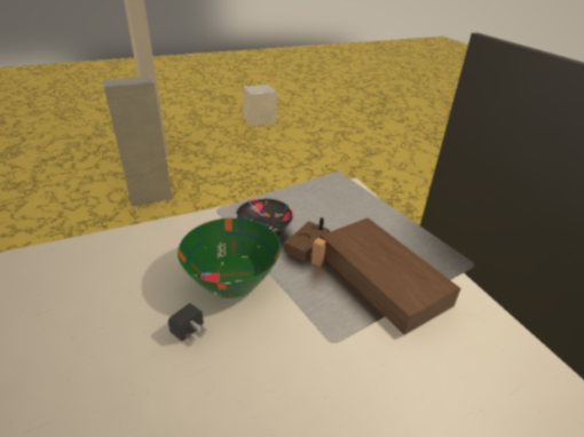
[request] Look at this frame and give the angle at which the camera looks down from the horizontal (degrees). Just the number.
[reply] 36
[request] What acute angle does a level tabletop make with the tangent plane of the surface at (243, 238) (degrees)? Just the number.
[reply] 61
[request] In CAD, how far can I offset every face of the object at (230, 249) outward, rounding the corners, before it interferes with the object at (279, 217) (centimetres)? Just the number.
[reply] 3.3
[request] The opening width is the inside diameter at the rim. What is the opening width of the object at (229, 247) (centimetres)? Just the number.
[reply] 17.0
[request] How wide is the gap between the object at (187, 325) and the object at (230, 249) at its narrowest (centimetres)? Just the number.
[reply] 3.3
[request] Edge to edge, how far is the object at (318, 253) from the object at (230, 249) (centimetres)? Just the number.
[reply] 6.7
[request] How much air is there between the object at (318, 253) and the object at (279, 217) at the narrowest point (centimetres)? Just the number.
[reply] 8.5
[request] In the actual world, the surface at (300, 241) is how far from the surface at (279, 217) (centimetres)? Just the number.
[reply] 10.9
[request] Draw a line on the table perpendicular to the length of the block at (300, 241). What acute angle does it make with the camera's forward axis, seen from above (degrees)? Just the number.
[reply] 56
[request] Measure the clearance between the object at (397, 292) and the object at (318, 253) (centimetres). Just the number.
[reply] 0.8
